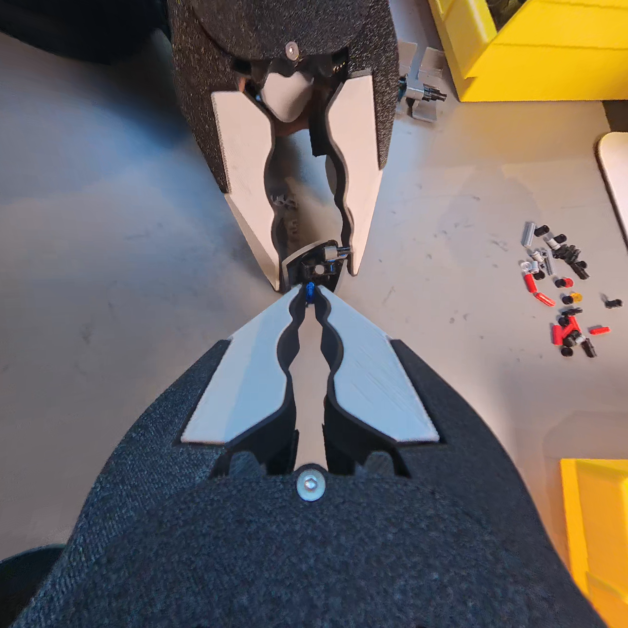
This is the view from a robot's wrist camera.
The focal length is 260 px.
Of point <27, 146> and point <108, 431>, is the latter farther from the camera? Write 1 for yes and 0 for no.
0
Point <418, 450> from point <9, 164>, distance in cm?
28.9
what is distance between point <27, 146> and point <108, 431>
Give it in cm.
20.2
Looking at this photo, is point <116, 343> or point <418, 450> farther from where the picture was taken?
point <116, 343>
